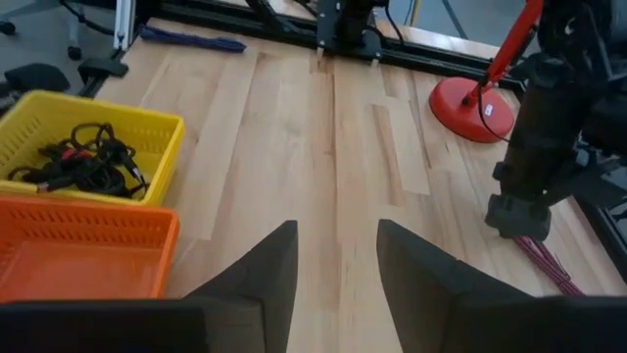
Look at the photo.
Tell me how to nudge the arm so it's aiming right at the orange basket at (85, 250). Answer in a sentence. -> The gripper is lined up with the orange basket once it moves 8.8 inches to the left and 4.4 inches down.
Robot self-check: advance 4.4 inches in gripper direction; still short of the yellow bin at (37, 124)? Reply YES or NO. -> YES
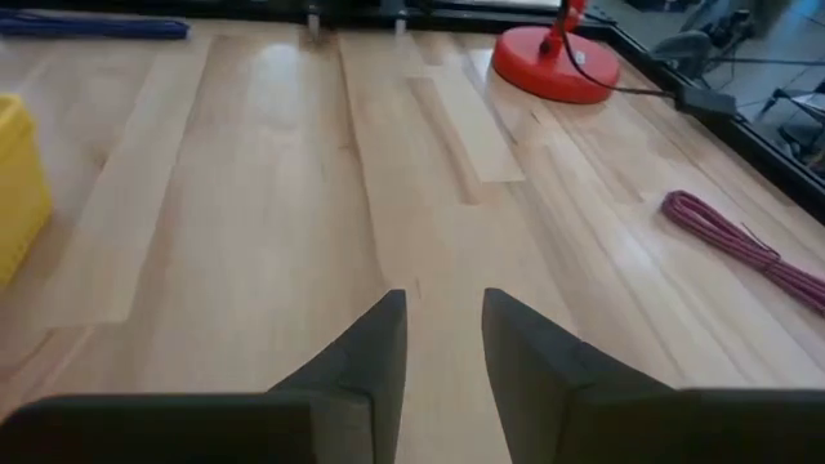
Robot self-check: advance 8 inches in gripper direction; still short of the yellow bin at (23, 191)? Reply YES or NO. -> NO
